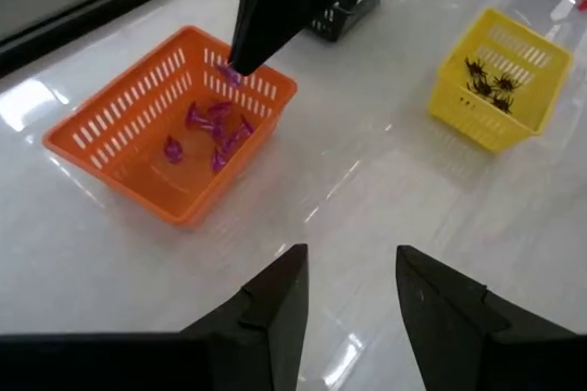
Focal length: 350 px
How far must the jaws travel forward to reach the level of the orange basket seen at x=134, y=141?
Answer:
8 in
